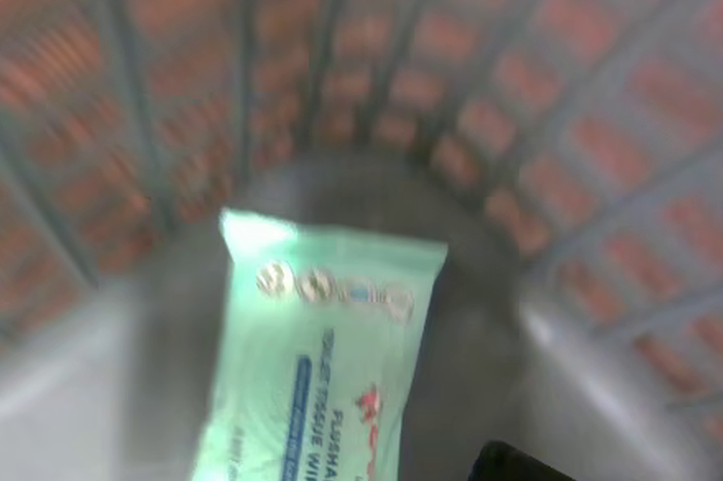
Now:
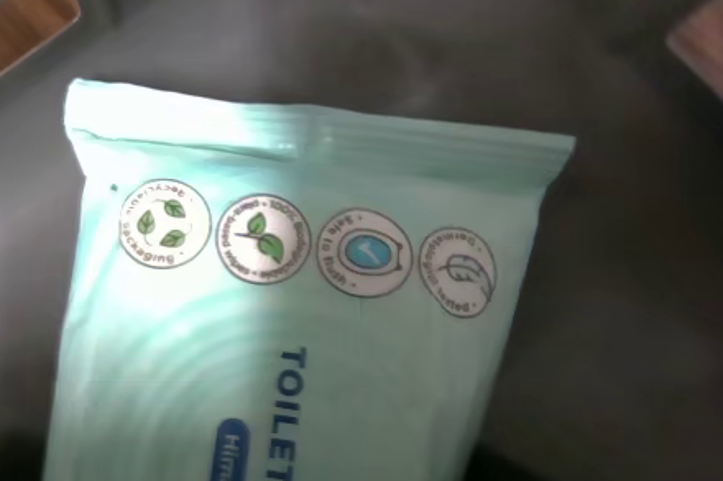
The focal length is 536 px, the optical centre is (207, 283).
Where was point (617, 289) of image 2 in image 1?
[458, 333]
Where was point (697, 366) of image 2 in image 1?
[499, 367]
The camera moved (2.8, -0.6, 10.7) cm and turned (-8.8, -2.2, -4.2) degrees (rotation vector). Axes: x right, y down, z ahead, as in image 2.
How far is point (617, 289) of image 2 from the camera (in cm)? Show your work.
In image 1: (458, 333)
Lens distortion: small
Corrected for the turn = (458, 333) rotated by (8.8, 2.2, 4.2) degrees = (481, 270)
Shift in x = 481 - 617 = -136 px
Pixels from centre = 481 - 207 = 274 px
Depth = (focal length * move right - pixels from centre * move ahead) / shift = (536 * 2.8 - 274 * 10.7) / (-136) = (1500.8 - 2931.8) / (-136) = -1431 / (-136) = 10.5 cm
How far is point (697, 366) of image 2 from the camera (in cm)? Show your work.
In image 1: (499, 367)
Lens distortion: small
Corrected for the turn = (499, 367) rotated by (8.8, 2.2, 4.2) degrees = (517, 307)
Shift in x = 517 - 697 = -180 px
Pixels from centre = 517 - 207 = 310 px
Depth = (focal length * move right - pixels from centre * move ahead) / shift = (536 * 2.8 - 310 * 10.7) / (-180) = (1500.8 - 3317) / (-180) = -1816.2 / (-180) = 10.1 cm
